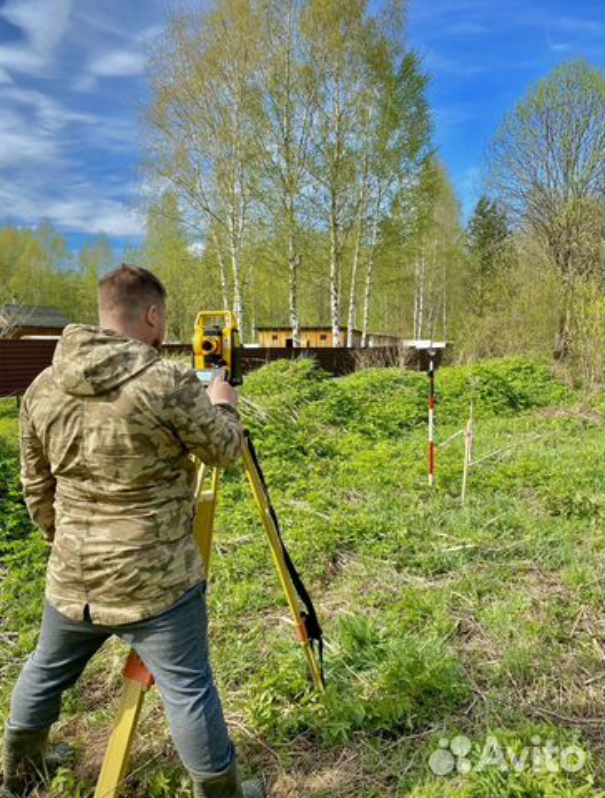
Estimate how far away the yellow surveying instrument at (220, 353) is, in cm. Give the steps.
Edges: (205, 310), (206, 385)
True span ≈ 28.2 cm
Span in the image = √((206 - 205)² + (385 - 310)²) = 75 px
Focal length ≈ 600 px
Depth = focal length · true span / span in the image = 600 · 28.2 / 75 = 225.6 cm
